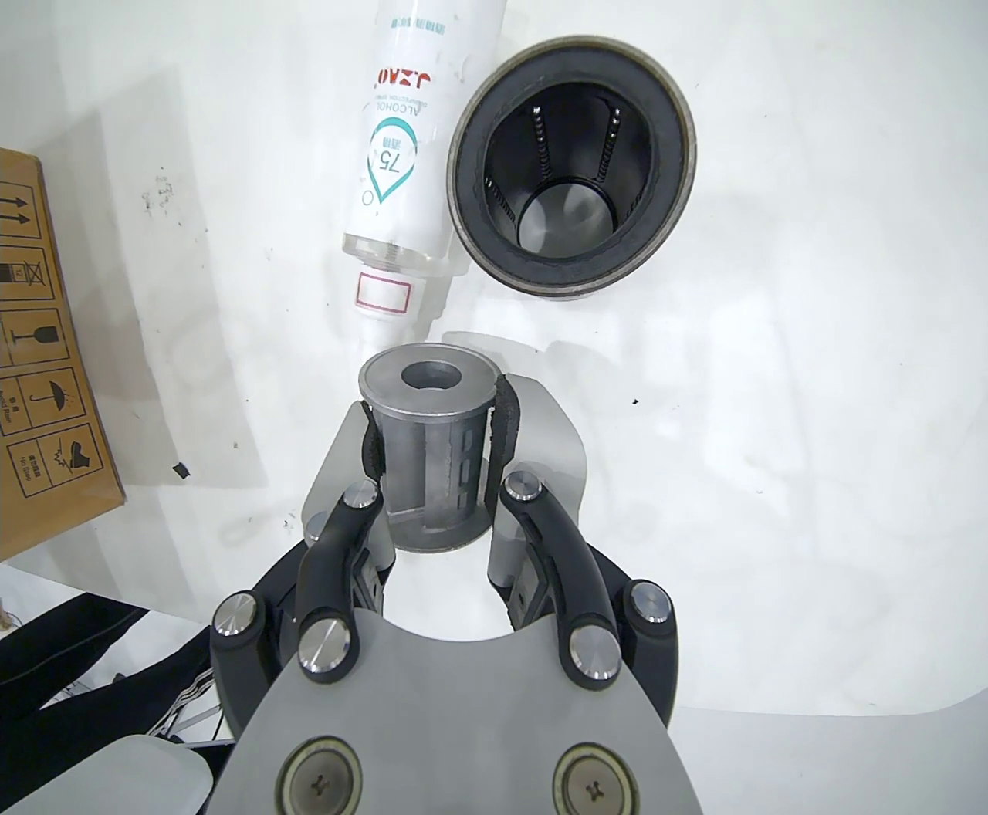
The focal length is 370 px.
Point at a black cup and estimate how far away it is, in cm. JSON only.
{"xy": [570, 166], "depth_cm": 11.4}
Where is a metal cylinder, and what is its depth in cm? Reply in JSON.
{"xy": [429, 463], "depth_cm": 11.2}
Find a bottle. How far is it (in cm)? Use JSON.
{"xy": [414, 153], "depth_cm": 11.1}
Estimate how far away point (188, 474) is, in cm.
22.5
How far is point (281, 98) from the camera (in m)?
0.154
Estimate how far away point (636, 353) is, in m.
0.141
